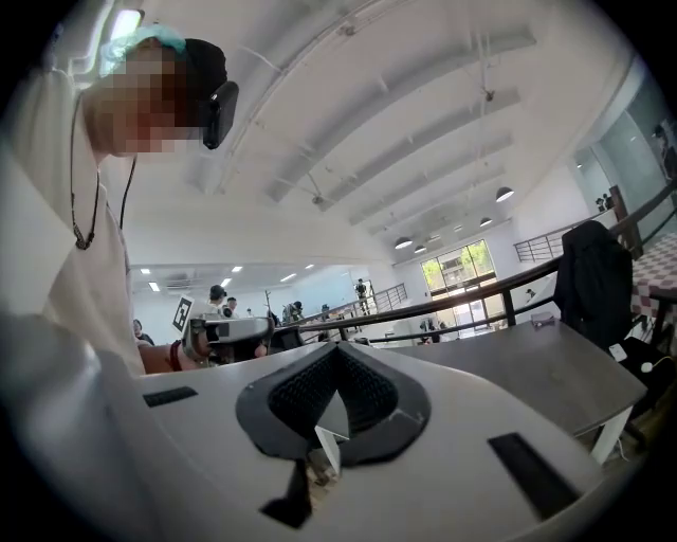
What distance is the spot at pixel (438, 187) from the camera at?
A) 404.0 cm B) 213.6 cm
A

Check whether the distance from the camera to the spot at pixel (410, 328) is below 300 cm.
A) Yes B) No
B

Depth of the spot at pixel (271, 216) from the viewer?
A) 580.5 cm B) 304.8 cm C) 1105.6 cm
B

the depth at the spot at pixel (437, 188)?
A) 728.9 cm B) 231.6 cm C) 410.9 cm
C

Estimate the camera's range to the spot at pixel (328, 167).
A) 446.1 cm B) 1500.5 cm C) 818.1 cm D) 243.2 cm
D

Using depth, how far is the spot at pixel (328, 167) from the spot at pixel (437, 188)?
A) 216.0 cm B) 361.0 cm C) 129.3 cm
B

